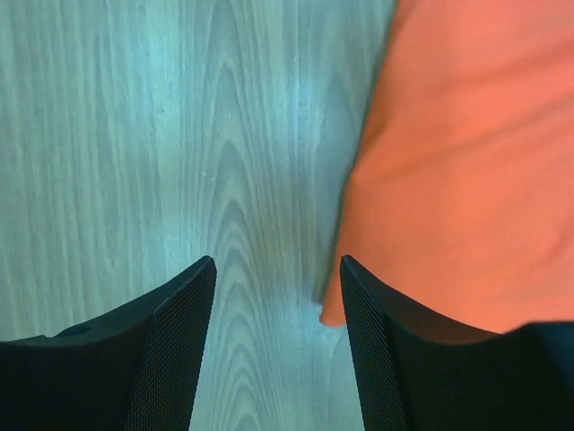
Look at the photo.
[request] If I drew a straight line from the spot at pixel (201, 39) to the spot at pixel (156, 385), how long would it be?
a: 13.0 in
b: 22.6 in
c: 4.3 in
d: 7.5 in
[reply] d
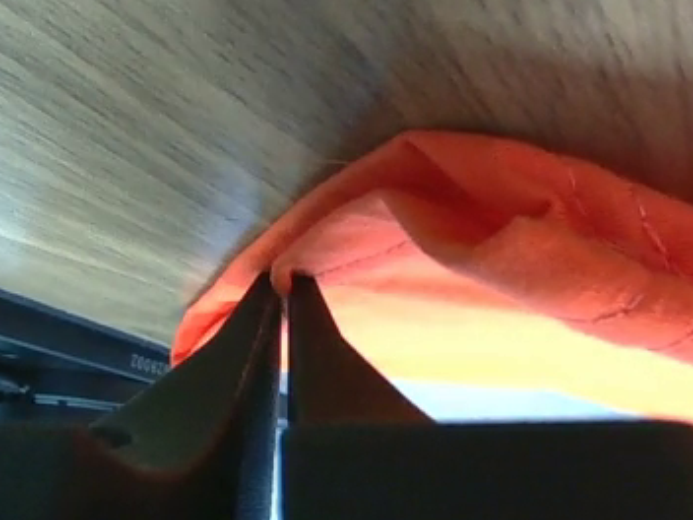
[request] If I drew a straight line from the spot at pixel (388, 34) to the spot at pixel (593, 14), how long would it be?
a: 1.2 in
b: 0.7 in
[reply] b
